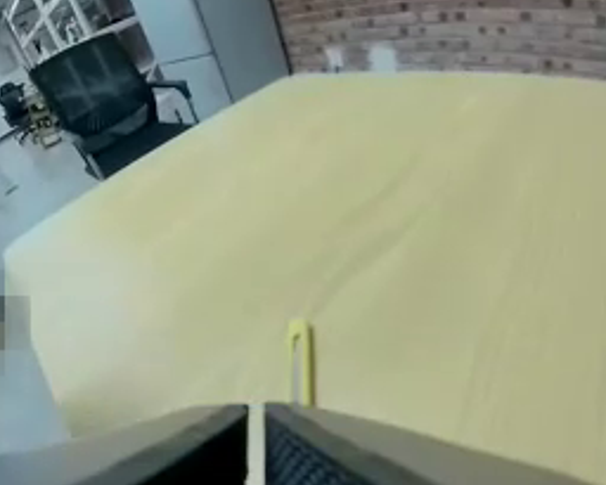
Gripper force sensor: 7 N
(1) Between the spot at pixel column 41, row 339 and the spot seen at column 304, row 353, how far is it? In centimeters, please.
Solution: 21.7 centimetres
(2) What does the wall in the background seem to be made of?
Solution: The wall seems to be made of brick.
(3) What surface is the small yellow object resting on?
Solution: It is resting on a large, pale yellow tabletop.
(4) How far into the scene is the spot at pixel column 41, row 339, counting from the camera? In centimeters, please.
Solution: 24.1 centimetres
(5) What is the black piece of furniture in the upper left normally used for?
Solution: Sitting on
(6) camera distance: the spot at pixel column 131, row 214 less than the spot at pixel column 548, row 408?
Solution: No
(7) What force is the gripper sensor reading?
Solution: The gripper force sensor reads 7 N.
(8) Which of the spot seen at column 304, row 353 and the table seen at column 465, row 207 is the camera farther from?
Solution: The table
